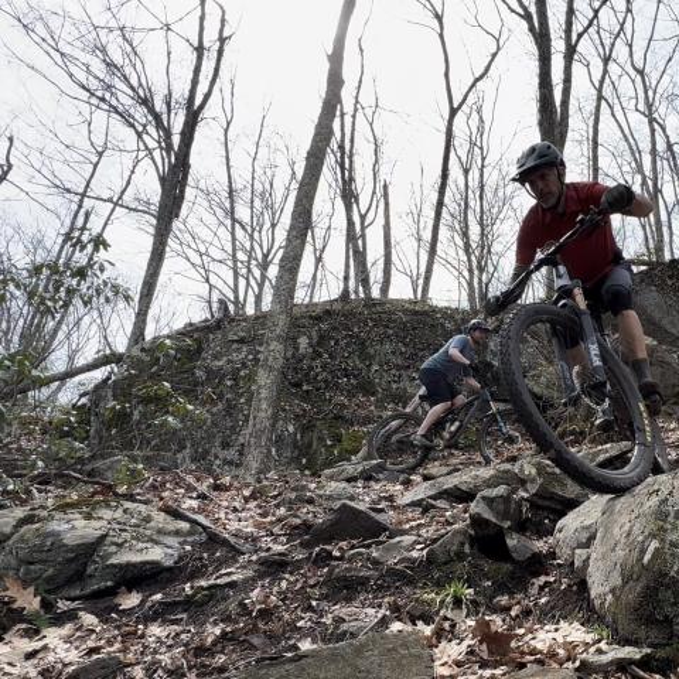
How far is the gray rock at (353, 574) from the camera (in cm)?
374.7
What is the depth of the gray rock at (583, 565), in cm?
318.9
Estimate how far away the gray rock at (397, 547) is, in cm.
398.2
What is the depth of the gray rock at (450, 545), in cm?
372.3
